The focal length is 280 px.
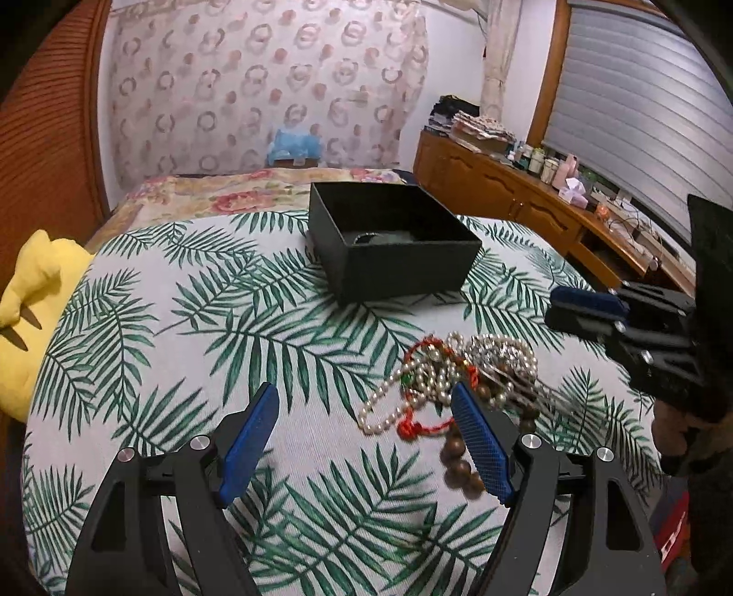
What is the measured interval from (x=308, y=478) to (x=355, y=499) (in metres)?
0.028

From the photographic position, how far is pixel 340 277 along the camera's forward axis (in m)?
0.208

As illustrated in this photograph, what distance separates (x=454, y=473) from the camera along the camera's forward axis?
0.134m

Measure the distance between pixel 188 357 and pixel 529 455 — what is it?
0.652ft

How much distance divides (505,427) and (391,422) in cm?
8.9

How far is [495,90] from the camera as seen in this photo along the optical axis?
1.421 metres

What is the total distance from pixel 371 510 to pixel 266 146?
6.984ft

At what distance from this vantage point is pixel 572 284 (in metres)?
0.337

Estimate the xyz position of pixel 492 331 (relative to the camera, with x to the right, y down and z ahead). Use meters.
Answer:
(0.114, 0.017, 0.236)

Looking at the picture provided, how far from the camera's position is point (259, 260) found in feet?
0.825

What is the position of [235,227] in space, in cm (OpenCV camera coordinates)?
(-14.9, -9.7, 28.8)

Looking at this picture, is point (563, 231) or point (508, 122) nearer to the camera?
point (563, 231)

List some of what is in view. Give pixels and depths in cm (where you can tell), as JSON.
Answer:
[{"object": "floral cover", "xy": [238, 195], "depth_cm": 101.4}, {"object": "wooden sideboard", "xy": [527, 202], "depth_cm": 121.2}, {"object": "black open box", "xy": [394, 241]}, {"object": "yellow plush toy", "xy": [23, 312]}]

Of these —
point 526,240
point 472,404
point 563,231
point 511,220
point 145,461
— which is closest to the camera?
point 145,461

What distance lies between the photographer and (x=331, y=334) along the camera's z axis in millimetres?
204

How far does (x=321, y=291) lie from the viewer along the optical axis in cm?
23.5

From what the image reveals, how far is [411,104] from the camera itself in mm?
1713

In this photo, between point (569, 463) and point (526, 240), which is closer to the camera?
point (569, 463)
